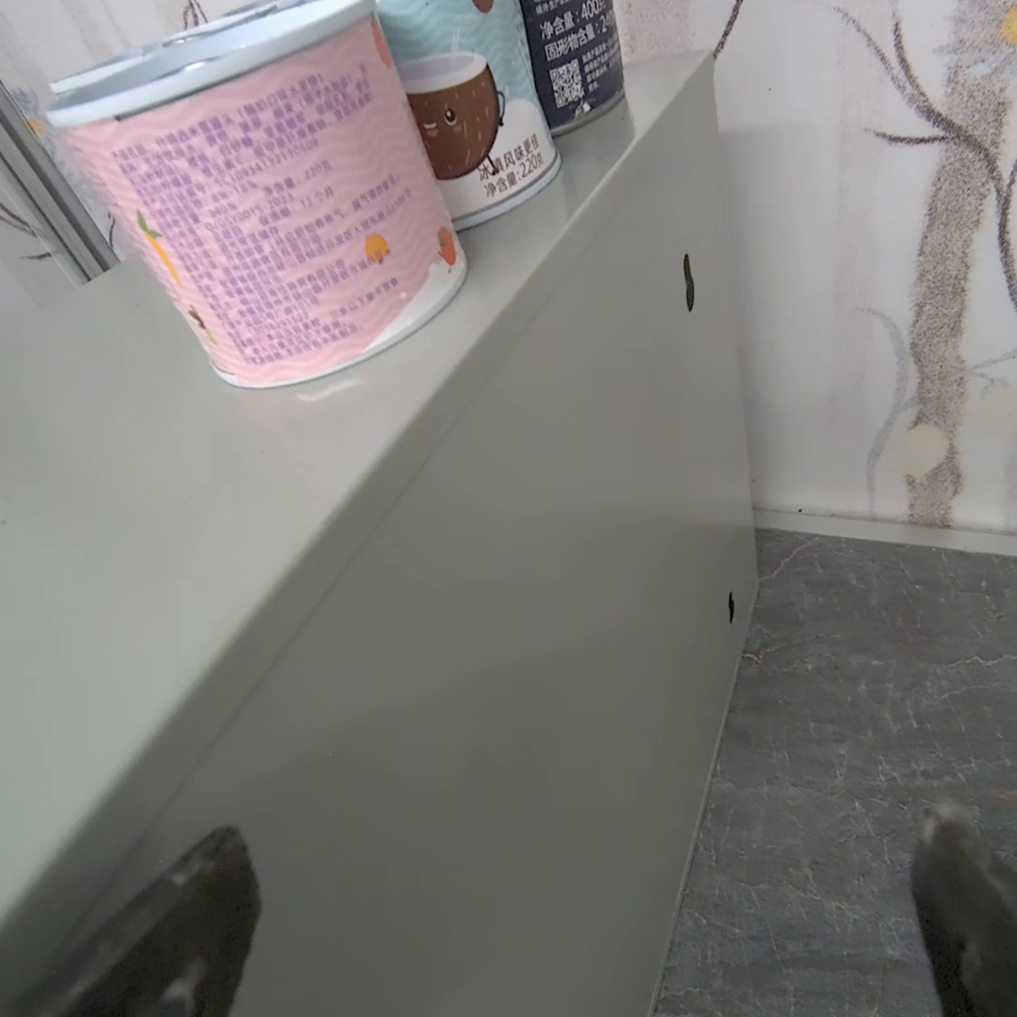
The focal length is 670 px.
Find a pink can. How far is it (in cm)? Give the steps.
Position in the image: (268, 213)
Edges: (142, 249), (423, 147)
Apparent size = √((423 - 142)² + (249 - 147)²) = 299 px
Real size ≈ 6.6 cm
Distance = focal length · real size / apparent size = 670 · 6.6 / 299 = 14.8 cm
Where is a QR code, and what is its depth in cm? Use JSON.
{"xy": [566, 80], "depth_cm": 25.0}
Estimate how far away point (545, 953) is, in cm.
22.0
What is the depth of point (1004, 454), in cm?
50.0
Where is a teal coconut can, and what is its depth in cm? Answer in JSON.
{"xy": [482, 90], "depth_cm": 19.4}
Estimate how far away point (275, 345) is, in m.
0.158
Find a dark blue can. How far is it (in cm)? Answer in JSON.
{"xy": [569, 8], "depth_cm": 24.0}
